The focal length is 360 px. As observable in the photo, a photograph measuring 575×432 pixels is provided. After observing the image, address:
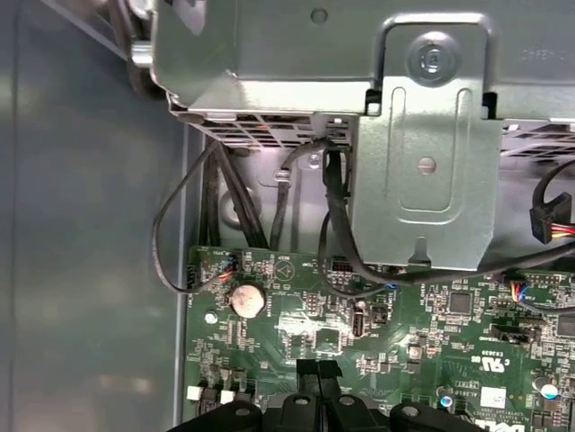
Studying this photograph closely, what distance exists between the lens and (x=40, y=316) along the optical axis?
113 mm

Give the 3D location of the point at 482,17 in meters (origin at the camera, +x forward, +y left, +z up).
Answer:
(0.118, -0.066, 0.068)

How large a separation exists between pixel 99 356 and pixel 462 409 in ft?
0.643

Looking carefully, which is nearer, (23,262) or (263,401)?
(23,262)

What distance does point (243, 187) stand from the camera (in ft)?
0.727

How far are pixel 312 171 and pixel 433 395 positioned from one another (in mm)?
151

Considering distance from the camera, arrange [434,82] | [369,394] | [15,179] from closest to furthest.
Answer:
1. [15,179]
2. [434,82]
3. [369,394]

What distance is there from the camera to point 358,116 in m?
0.127

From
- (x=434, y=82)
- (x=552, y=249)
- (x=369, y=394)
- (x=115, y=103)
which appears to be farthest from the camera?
(x=369, y=394)

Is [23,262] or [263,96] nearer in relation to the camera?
[23,262]

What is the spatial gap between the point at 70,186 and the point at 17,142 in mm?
24

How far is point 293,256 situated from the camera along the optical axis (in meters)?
0.213

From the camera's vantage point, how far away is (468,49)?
0.120 meters

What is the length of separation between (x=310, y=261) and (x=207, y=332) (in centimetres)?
7.9

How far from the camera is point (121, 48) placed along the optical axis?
13.5 cm

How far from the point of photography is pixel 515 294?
180 mm

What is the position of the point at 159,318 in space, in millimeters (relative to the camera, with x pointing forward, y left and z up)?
(195, 69, -53)

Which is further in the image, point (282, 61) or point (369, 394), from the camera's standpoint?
point (369, 394)

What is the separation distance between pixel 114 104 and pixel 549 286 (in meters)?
0.237

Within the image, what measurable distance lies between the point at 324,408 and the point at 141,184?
0.406ft

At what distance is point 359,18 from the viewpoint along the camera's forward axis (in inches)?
4.87

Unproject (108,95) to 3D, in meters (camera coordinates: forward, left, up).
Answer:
(0.139, 0.070, 0.049)

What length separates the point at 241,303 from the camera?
212 mm
